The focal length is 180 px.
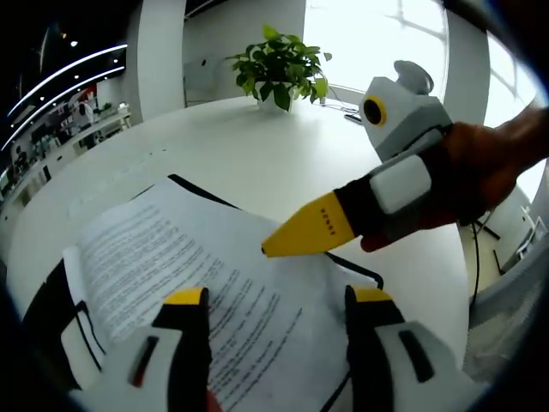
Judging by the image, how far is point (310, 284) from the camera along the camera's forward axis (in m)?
0.124

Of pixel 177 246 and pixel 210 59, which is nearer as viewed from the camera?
pixel 177 246

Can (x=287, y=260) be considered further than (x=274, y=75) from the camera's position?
No

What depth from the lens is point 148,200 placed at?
19.8 cm

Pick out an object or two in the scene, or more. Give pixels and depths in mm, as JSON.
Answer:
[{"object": "page", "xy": [172, 249], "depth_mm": 144}]

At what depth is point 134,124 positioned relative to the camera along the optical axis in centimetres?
189.7

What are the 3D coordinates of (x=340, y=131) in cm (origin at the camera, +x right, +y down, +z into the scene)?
(19.4, -22.4, 49.1)

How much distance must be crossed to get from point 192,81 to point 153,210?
11.164 ft

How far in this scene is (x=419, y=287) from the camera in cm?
12.6

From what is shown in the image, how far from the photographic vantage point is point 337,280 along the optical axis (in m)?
0.128

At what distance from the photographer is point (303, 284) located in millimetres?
124

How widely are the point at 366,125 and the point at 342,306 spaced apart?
0.154 m

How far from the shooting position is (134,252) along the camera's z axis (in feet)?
0.437

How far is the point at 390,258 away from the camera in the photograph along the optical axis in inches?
6.17

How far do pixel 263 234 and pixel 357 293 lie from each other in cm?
9.9

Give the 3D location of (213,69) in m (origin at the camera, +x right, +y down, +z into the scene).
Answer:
(-1.018, -2.186, 2.147)

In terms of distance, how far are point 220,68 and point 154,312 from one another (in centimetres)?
308.7

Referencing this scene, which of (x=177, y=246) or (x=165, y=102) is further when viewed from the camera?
(x=165, y=102)
